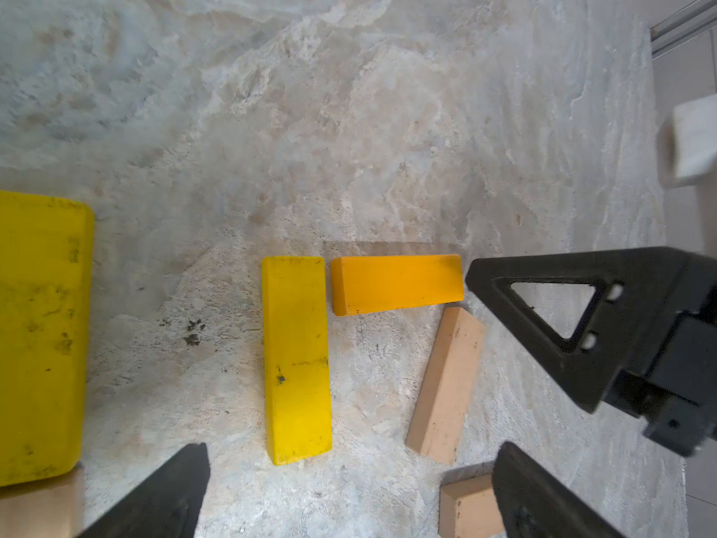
Question: distance from the surface at x=580, y=71 to the surface at x=370, y=348? Report lengths in centimeters.
Answer: 36.6

Question: what depth is the surface at x=428, y=241 at
Report lengths in centimeters.
Answer: 20.4

Question: What's the distance to the surface at x=693, y=25 from the camera position? Report lengths in centimeters.
Answer: 45.7

Question: Tell me the distance between the surface at x=380, y=503 and the surface at x=139, y=119. Report lengths in centimeters.
Answer: 21.6

Question: which of the surface at x=380, y=503 and the surface at x=139, y=119 does the camera see from farther away
Answer: surface at x=380, y=503

Question: Farther one, the surface at x=102, y=146 or the surface at x=370, y=348?
Answer: surface at x=370, y=348

